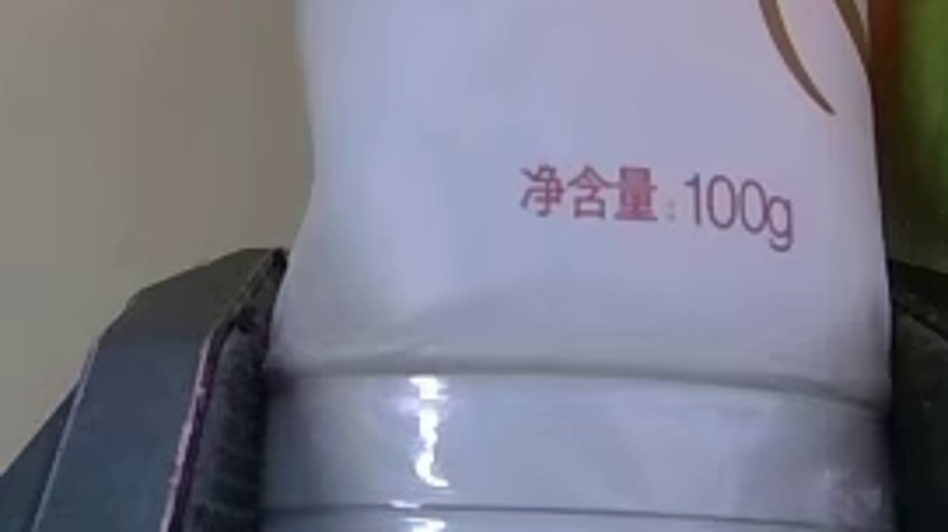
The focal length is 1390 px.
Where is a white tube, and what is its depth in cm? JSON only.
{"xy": [578, 358], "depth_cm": 7.4}
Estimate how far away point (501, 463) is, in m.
0.073
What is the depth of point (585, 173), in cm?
7.7
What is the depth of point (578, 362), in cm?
7.4
